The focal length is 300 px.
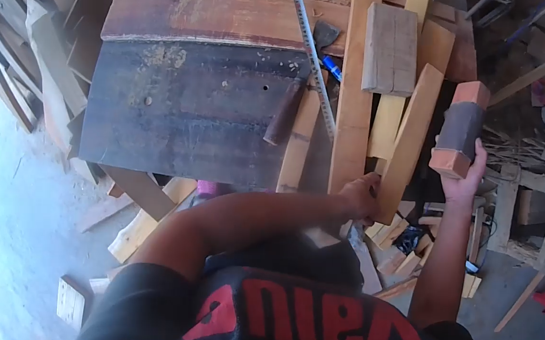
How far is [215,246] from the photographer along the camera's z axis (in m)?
0.319

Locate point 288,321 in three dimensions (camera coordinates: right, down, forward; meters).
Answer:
(0.007, 0.120, 0.212)

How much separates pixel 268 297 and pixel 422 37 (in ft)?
1.896

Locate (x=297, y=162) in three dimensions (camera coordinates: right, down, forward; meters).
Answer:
(0.047, -0.014, 0.559)

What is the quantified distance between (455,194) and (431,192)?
0.123 meters

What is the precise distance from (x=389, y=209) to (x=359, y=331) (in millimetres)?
304

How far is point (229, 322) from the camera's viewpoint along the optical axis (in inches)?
7.08

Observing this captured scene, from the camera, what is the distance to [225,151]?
0.568 m

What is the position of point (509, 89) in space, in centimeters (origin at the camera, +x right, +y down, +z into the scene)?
(100.1, -34.3, 92.6)

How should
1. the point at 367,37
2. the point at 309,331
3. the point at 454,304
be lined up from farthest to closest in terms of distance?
1. the point at 367,37
2. the point at 454,304
3. the point at 309,331

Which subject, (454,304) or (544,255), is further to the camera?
(544,255)

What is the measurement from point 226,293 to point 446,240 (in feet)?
1.250

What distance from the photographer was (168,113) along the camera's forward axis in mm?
568

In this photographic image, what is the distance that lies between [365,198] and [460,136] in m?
0.194

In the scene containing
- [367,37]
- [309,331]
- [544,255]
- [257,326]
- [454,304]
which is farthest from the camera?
[544,255]

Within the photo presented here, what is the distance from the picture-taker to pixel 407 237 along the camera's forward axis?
127.0 cm

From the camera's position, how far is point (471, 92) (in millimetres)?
417

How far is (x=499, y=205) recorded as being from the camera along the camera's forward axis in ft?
4.068

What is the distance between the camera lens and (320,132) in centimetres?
55.5

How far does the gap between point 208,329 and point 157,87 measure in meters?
0.512

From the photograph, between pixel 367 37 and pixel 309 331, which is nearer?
pixel 309 331

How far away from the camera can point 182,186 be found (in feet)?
4.253
